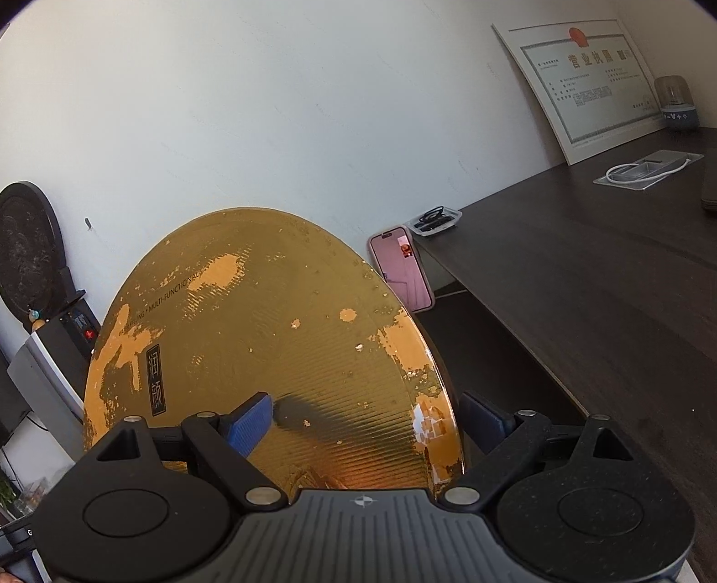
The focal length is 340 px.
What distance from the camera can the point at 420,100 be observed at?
0.578 meters

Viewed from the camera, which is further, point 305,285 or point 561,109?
point 561,109

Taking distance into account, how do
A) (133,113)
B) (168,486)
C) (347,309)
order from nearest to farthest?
1. (168,486)
2. (347,309)
3. (133,113)

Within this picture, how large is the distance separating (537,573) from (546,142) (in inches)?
31.33

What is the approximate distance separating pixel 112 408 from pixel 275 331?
0.127 metres

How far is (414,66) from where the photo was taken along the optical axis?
1.823 ft

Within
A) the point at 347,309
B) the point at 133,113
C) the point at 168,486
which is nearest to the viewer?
the point at 168,486

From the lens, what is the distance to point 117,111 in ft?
1.699

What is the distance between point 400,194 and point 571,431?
0.600 m

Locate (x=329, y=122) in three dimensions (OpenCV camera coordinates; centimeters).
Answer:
(-5.5, -31.8, 58.0)

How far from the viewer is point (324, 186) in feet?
2.011

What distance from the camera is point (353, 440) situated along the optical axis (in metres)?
0.111

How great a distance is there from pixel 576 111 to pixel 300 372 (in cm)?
81.6

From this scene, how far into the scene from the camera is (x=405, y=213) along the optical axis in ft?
2.105

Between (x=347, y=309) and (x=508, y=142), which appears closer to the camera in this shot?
(x=347, y=309)

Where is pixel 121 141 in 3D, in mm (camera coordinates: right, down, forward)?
(-506, -330, 541)

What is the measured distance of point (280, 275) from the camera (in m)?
0.138

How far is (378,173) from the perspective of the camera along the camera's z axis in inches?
24.20

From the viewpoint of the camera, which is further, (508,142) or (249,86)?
(508,142)

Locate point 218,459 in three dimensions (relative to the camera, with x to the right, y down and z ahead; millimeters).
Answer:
(-31, 37, 64)

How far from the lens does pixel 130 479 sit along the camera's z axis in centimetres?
4.8

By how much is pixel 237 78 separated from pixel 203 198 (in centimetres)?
25.2

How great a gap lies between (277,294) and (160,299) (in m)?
0.083
